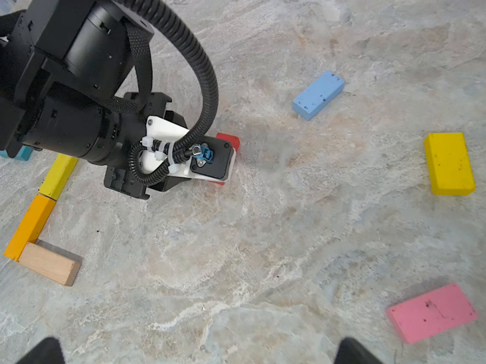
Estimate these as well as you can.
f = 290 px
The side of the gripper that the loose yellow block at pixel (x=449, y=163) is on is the right.
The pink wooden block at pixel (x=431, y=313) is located 0.26 metres from the end effector's fingertips.
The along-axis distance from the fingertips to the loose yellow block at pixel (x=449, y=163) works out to 0.22 metres.
